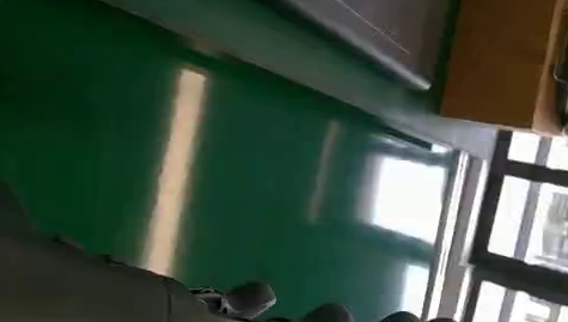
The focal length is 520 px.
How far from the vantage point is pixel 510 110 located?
22.82 inches

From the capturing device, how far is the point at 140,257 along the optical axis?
34.1 cm

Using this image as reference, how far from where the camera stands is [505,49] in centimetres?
58.1

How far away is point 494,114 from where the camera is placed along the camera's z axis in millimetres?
589

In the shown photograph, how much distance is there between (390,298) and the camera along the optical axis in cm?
67.6
